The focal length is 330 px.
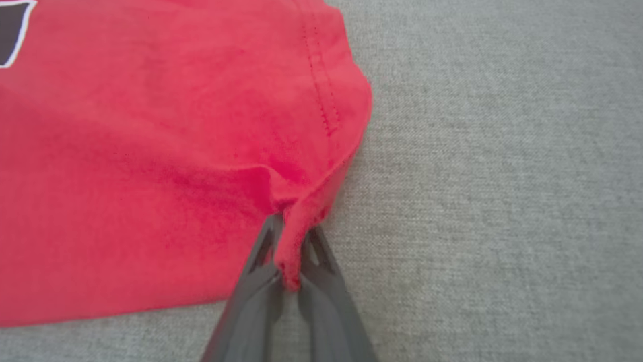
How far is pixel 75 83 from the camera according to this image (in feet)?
0.444

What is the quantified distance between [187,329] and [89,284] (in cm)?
3.8

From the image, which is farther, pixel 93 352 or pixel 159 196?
pixel 159 196

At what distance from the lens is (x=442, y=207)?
0.350 feet

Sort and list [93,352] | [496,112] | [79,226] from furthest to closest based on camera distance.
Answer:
[496,112], [79,226], [93,352]

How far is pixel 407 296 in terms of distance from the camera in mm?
92

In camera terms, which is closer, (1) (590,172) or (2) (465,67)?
(1) (590,172)

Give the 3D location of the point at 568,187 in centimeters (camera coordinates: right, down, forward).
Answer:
(8.1, 0.2, 11.0)

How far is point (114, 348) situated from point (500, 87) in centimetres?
16.5

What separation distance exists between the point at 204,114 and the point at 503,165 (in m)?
0.112

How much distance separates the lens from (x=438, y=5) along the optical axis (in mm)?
179

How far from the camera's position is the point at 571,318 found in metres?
0.088

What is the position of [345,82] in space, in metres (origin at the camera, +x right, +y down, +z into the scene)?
(0.010, -0.039, 0.137)

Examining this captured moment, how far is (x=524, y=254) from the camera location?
0.321 feet

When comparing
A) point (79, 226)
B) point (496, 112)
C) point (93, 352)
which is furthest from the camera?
point (496, 112)

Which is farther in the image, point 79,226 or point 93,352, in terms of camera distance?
point 79,226

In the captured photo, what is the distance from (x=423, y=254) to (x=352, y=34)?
0.112m

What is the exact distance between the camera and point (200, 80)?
0.142m

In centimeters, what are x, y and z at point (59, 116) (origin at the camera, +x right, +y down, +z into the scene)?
(-10.2, -2.5, 12.3)

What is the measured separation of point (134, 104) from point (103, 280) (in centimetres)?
7.3

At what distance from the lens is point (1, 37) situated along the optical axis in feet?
0.483

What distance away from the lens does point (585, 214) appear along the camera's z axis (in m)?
0.105
